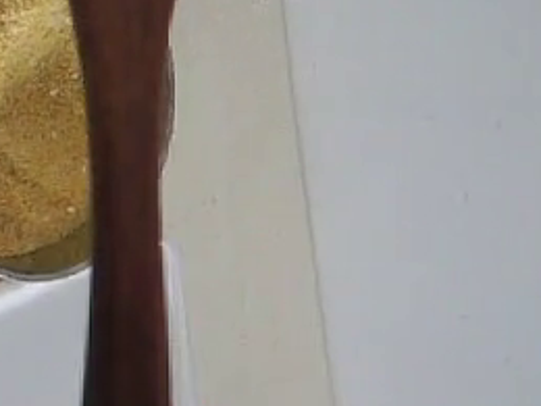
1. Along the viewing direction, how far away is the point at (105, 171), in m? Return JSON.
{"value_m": 0.106}
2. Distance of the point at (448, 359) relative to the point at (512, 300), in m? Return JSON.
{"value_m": 0.065}
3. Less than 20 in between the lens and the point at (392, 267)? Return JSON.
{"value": false}
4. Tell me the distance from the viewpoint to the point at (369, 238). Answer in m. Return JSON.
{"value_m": 0.644}
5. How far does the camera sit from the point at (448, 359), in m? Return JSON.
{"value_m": 0.642}
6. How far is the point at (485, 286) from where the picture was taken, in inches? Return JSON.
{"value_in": 23.8}
